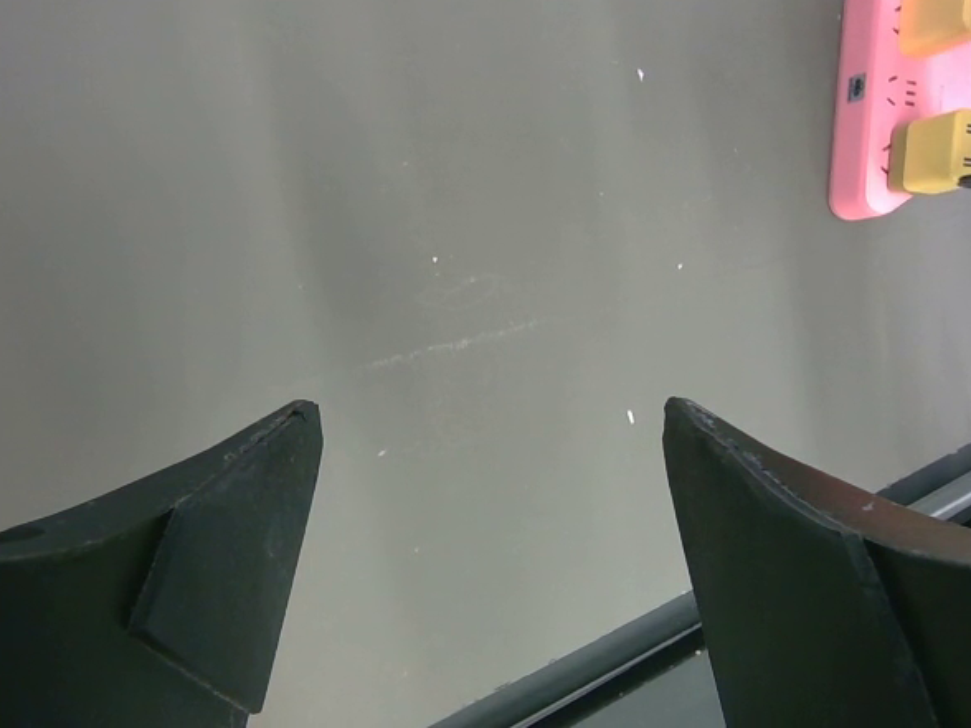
To close the horizontal gap between the yellow plug located at [942, 149] and the gripper by moving only the gripper, should it be shifted right or left?
=> Right.
Moving the yellow plug located at [942, 149] the greatest distance sideways to touch a side border, which border, right or left, would it touch?
=> Left.
